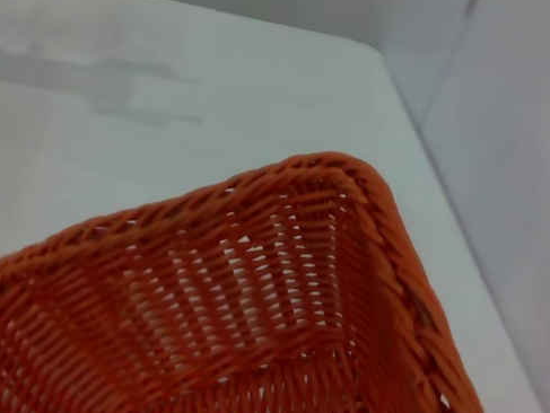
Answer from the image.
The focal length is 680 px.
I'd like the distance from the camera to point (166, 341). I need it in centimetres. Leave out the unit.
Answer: 34.3
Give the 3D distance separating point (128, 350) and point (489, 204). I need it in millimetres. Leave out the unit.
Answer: 282
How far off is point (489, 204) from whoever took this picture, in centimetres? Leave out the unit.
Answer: 49.1
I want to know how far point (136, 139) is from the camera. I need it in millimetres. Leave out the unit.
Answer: 509
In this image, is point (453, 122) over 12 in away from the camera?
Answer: Yes
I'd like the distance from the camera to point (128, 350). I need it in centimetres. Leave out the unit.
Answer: 33.7
